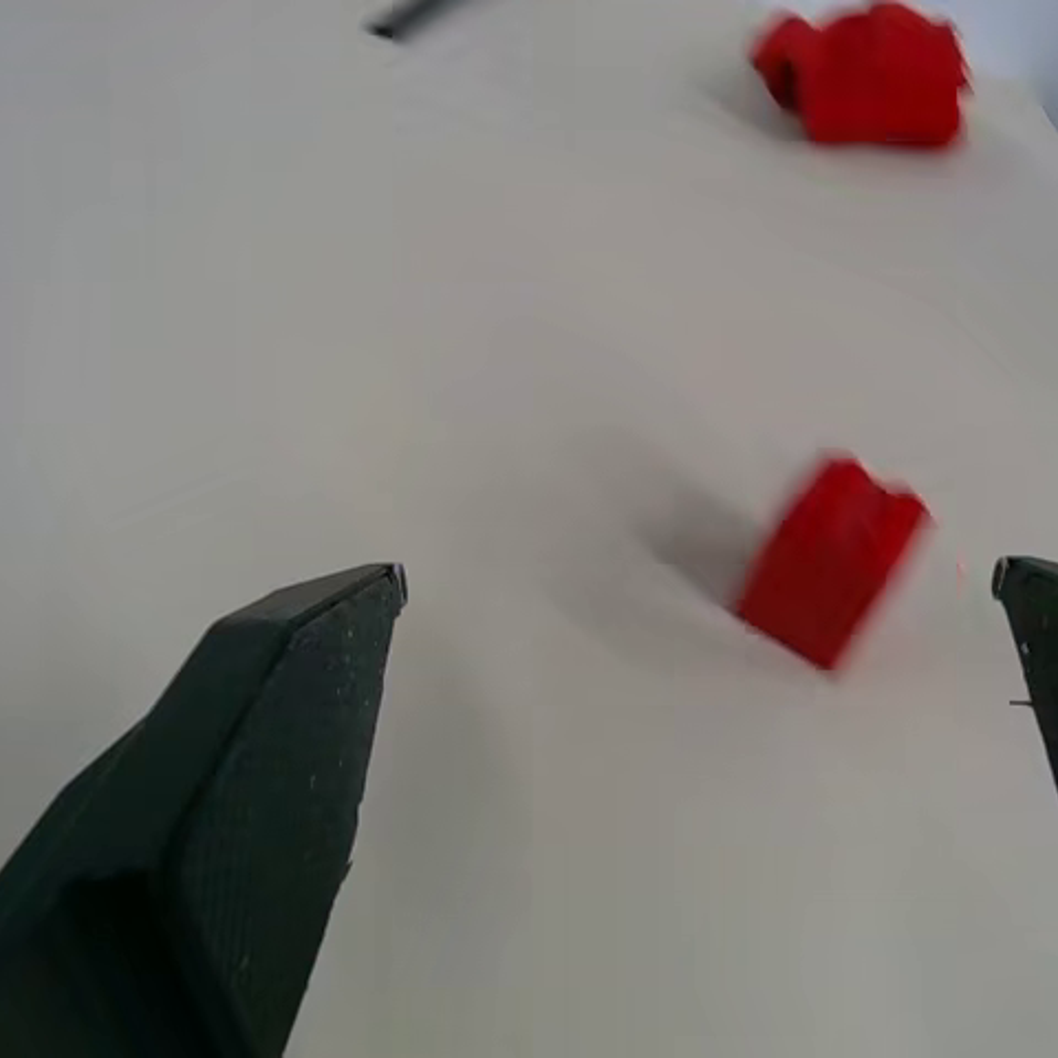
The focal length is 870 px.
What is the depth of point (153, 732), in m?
0.063
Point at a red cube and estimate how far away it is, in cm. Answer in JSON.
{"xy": [814, 585], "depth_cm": 19.7}
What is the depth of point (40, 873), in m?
0.055
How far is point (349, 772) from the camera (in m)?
0.084
